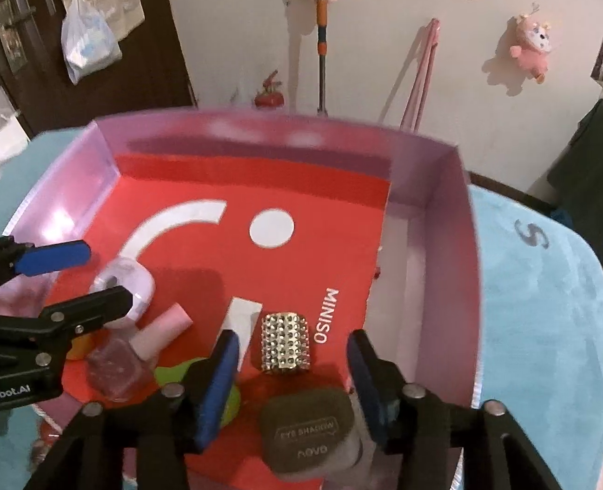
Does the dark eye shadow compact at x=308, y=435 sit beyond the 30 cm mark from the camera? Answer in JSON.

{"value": false}

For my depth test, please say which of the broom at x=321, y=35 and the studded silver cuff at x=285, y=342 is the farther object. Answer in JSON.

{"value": "broom"}

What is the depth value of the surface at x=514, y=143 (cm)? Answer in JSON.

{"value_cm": 93.3}

